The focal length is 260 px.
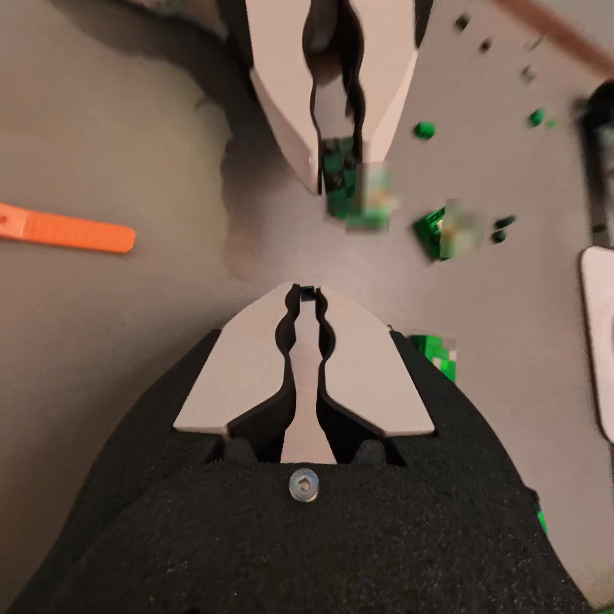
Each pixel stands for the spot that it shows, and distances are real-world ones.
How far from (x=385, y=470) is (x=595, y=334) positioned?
39.7 cm

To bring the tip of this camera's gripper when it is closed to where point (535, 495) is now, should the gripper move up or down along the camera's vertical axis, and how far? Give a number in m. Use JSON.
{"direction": "down", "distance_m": 0.164}

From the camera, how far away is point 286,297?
0.370 feet

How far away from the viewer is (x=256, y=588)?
38 millimetres

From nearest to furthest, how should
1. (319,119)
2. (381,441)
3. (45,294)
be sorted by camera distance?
(381,441)
(45,294)
(319,119)

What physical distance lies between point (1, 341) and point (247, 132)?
18.9 centimetres

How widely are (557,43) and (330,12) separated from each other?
44.7cm

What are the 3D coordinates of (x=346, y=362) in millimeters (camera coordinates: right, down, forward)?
(13, 18, 82)

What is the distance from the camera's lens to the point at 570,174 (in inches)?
12.80

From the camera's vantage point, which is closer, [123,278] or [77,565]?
[77,565]

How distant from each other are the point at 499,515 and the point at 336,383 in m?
0.04

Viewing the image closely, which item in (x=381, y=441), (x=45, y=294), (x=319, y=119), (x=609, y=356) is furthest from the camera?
(x=609, y=356)

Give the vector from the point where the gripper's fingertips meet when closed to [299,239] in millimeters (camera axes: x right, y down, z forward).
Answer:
(-6, -40, 47)

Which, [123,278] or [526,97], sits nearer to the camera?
[123,278]

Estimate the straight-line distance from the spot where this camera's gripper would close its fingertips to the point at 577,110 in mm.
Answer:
492

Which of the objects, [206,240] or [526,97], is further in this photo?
[526,97]

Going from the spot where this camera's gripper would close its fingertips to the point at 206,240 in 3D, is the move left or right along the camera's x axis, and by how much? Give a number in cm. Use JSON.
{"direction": "left", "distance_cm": 6.6}

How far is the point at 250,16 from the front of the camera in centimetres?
10.2

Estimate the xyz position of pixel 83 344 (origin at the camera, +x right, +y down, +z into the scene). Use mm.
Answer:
(-121, 20, 140)

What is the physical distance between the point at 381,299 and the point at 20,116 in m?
0.25

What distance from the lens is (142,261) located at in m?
0.15

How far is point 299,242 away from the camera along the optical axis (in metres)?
0.19

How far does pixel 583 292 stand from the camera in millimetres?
304

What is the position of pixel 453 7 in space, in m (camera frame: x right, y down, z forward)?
(0.161, -0.331, 0.284)

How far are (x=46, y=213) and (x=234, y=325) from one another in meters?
0.14

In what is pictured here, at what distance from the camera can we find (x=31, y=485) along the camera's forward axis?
12.6 centimetres

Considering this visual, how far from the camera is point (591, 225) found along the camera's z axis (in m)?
0.33
